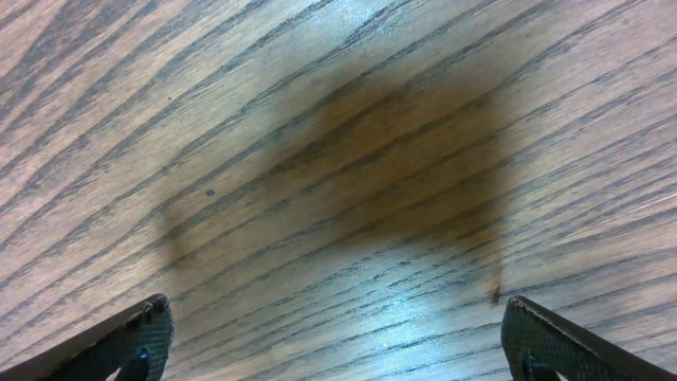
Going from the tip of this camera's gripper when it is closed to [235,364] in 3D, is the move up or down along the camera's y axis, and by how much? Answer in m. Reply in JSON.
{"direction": "down", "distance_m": 0.026}

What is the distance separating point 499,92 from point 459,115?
1.1cm

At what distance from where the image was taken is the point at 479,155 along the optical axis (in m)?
0.09

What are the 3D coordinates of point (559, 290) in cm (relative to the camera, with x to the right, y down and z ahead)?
(6.6, 3.0, 10.0)

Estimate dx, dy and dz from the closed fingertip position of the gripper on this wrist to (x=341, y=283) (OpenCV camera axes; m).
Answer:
(0.002, -0.006, 0.011)

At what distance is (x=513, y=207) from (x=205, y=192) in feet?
0.29

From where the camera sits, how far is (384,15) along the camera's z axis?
0.08 m

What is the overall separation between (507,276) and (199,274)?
0.310 feet

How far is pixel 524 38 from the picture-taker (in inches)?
3.23

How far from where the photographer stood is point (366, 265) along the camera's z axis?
10.3cm

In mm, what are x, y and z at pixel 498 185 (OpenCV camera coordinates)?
(44, -1, 93)

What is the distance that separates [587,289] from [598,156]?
0.04 meters

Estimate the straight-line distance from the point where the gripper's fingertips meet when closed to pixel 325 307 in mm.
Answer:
15

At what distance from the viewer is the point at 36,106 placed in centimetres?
9.9

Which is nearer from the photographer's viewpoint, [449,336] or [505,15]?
[505,15]

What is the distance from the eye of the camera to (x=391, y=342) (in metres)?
0.11

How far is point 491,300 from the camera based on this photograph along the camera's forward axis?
0.10 metres

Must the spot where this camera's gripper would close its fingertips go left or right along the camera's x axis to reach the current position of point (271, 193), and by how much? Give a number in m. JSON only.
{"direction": "left", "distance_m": 0.018}

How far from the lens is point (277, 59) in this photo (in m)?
0.09

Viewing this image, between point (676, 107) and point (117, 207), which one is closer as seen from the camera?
point (676, 107)

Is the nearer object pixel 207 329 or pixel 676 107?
pixel 676 107

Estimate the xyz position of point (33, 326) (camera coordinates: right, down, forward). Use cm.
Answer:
(-10.9, 4.9, 12.2)

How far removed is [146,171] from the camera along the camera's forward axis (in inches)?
3.99

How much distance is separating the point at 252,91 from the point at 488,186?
2.71 inches

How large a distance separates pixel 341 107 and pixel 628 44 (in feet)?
0.23
